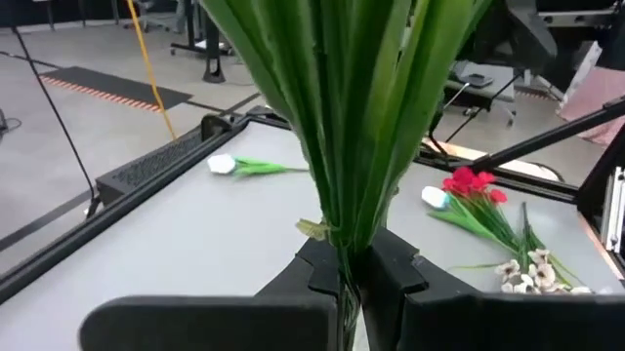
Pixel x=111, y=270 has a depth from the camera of 38.0 cm.
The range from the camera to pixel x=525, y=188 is 65.7 cm.
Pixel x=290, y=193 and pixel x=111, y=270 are 28.2 cm apart.
